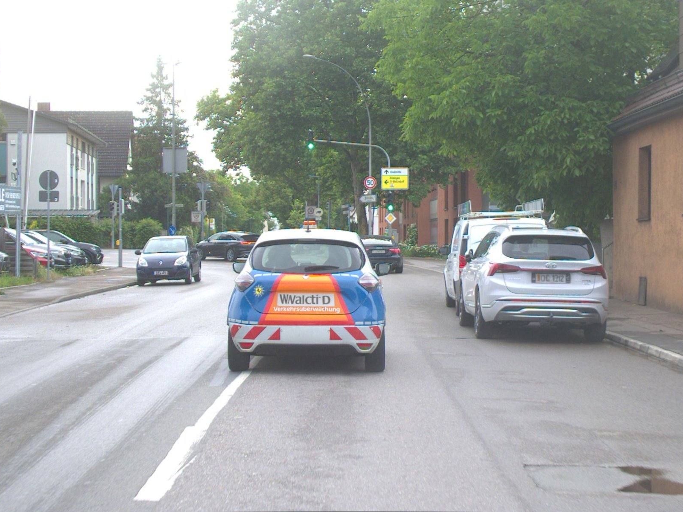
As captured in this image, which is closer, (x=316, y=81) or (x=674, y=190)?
(x=674, y=190)

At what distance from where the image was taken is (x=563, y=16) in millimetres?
31806

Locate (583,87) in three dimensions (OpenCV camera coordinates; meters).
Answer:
(5.22, -3.61, 31.51)

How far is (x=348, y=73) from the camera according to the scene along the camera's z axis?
7294 cm

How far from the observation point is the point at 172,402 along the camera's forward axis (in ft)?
43.5

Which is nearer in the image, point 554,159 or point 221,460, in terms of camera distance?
point 221,460

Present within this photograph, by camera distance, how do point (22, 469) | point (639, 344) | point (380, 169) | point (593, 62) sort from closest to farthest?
point (22, 469) < point (639, 344) < point (593, 62) < point (380, 169)

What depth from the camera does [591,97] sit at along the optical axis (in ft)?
108

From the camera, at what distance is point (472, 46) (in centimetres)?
3456

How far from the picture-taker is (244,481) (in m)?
8.86

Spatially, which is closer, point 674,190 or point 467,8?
point 674,190

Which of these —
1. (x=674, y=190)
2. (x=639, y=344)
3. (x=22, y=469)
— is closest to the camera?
(x=22, y=469)

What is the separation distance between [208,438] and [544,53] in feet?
71.2

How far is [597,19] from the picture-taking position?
3054cm

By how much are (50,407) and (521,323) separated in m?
10.0

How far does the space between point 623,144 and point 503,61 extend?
19.9 ft

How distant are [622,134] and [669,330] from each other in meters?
9.27

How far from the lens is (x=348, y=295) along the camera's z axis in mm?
14940

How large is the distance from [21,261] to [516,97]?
16872mm

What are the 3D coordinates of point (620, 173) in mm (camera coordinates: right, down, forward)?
(6480, -1905, 34035)

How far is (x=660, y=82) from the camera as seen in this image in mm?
32156

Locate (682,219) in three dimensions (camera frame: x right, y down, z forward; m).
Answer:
(6.30, -0.67, 27.01)

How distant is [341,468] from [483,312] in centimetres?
1505
